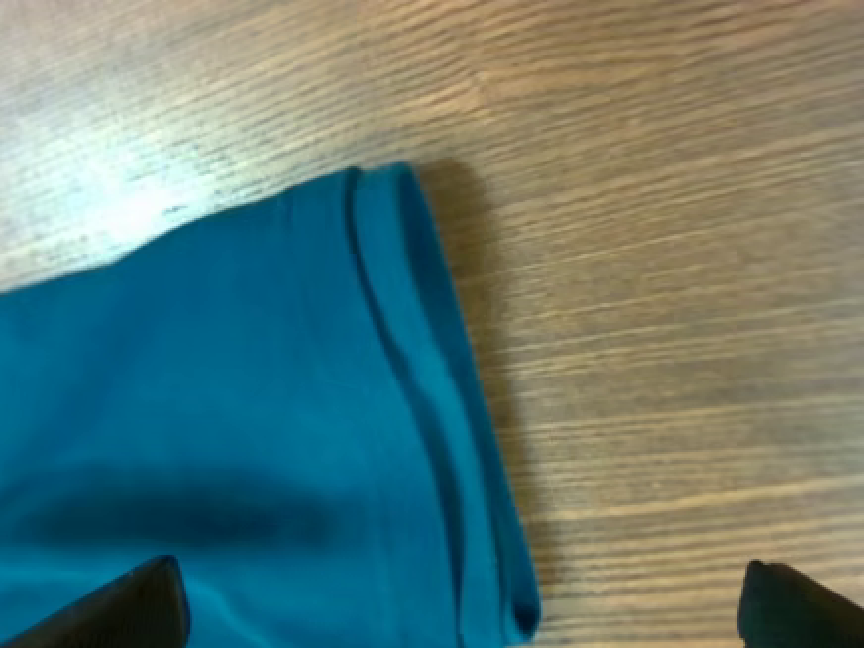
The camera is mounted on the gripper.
Should the TCP slide left or right to align with the blue fabric at (x=203, y=405)?

left

The blue fabric at (x=203, y=405): how far in front of the fingers, along the direction the hand points? Measure in cm.

11.6 centimetres

